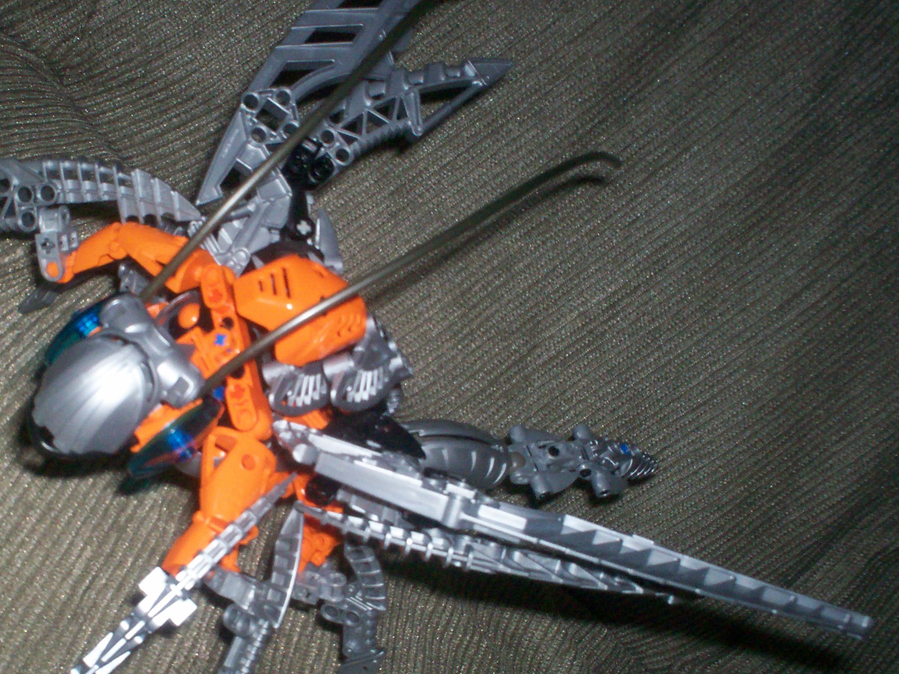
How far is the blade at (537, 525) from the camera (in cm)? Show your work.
Endpoints: (277, 440), (863, 635)
Actual size: about 17.3 cm
Size in pixels = sqrt((863 - 277)^2 + (635 - 440)^2) = 618 px
Focal length: about 1380 px
Distance = focal length * actual size / size in pixels = 1380 * 17.3 / 618 = 38.6 cm
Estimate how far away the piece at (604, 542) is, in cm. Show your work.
Endpoints: (280, 444), (860, 636)
Actual size: about 17.1 cm
Size in pixels = sqrt((860 - 280)^2 + (636 - 444)^2) = 611 px
Distance = focal length * actual size / size in pixels = 1380 * 17.1 / 611 = 38.6 cm
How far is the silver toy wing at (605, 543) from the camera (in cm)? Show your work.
Endpoints: (282, 445), (861, 637)
Actual size: about 17.1 cm
Size in pixels = sqrt((861 - 282)^2 + (637 - 445)^2) = 610 px
Distance = focal length * actual size / size in pixels = 1380 * 17.1 / 610 = 38.7 cm
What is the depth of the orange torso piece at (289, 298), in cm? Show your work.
Endpoints: (264, 265), (337, 351)
Actual size: about 3.3 cm
Size in pixels = sqrt((337 - 264)^2 + (351 - 265)^2) = 113 px
Distance = focal length * actual size / size in pixels = 1380 * 3.3 / 113 = 40.3 cm
